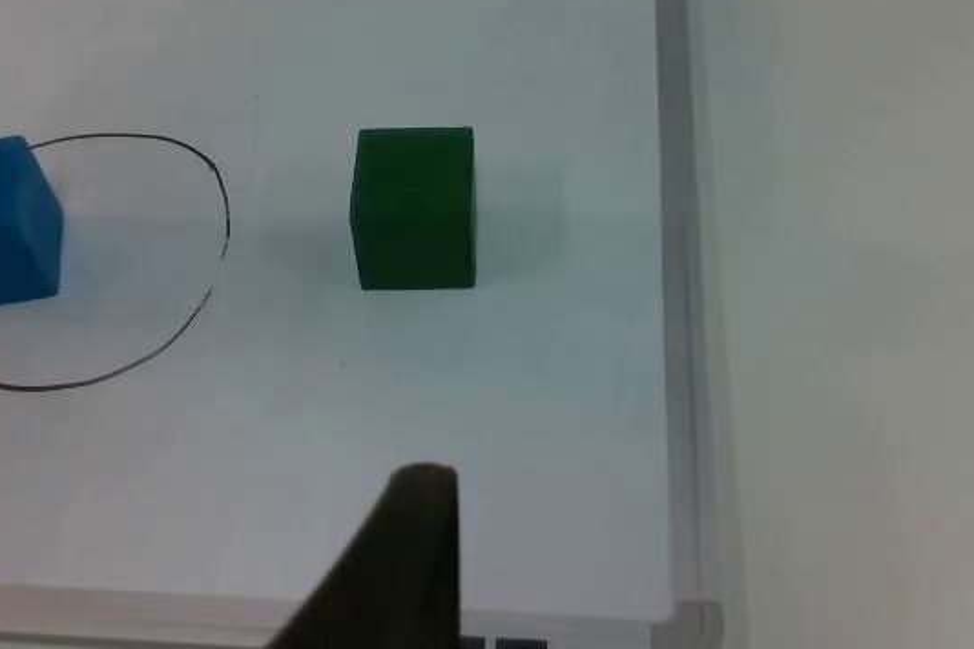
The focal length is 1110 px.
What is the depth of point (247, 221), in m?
0.501
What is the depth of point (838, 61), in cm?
56.2
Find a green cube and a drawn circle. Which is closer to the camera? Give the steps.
Green cube: at (411, 206), depth ≈ 43.5 cm
Drawn circle: at (145, 194), depth ≈ 51.5 cm
Compare the depths: 43.5 < 51.5
Closer to the camera: green cube
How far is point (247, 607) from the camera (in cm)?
38.2
